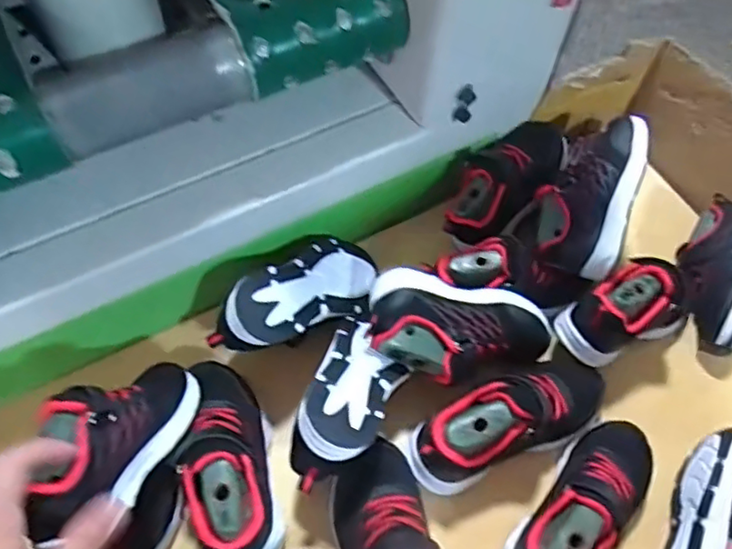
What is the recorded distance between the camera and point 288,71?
478 millimetres

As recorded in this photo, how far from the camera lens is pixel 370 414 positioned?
0.47 meters

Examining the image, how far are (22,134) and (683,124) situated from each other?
0.63m

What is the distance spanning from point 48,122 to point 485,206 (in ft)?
1.22

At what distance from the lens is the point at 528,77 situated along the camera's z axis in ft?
1.88

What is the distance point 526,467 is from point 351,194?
0.30 metres

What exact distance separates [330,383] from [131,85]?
0.26 meters

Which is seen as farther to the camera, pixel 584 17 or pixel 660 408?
pixel 584 17

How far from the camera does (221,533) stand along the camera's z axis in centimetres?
43.8

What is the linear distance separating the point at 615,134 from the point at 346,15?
282 mm

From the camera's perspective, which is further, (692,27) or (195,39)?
(692,27)

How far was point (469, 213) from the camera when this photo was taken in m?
0.59

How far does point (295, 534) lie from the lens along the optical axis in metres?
0.50

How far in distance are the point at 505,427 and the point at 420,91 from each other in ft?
0.95

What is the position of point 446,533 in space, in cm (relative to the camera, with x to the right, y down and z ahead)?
(7.0, 22.4, 51.9)

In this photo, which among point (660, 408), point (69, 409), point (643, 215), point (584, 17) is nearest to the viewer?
point (69, 409)

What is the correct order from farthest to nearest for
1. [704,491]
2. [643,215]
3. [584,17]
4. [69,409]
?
[584,17] > [643,215] > [704,491] > [69,409]

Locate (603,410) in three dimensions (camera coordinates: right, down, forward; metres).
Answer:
(0.225, 0.129, 0.565)

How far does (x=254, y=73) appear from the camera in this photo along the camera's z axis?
0.46 m

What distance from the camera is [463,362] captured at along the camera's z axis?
50.6cm

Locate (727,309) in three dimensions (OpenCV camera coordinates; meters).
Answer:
(0.341, 0.033, 0.557)

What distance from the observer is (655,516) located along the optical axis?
0.52m

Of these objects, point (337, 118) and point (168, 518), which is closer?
point (168, 518)
